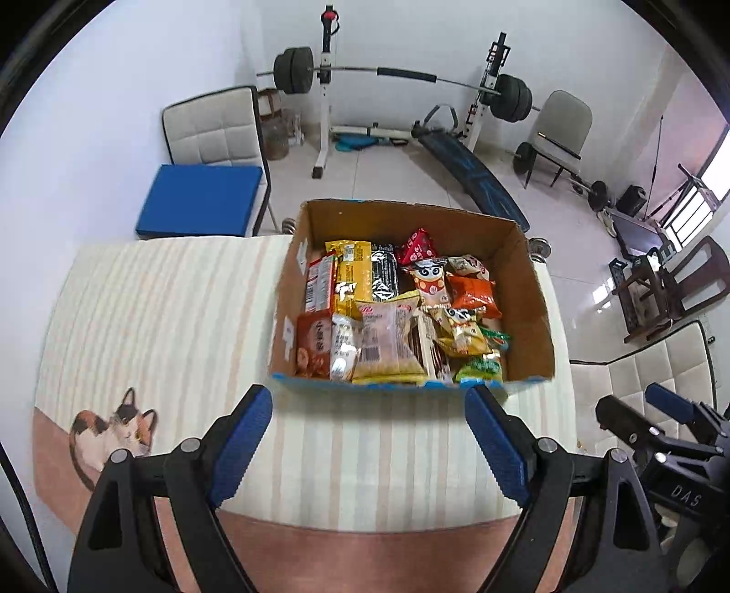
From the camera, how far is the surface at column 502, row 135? About 67.4 inches
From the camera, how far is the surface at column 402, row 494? About 12.2 inches
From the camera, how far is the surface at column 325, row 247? About 17.5 inches
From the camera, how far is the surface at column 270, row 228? About 54.1 inches
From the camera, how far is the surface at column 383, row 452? About 13.2 inches
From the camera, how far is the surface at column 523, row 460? About 2.7 inches
